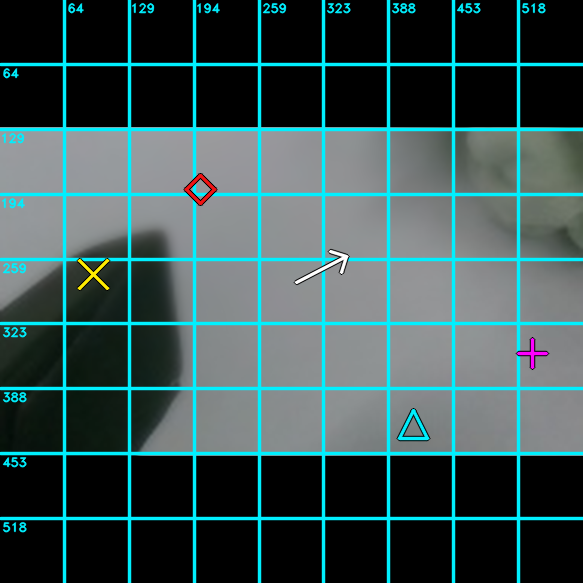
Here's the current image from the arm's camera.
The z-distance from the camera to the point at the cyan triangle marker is 145 millimeters.
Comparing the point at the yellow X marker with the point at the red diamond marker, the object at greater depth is the point at the red diamond marker.
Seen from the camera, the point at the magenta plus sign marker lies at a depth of 150 millimeters.
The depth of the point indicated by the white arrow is 173 millimeters.
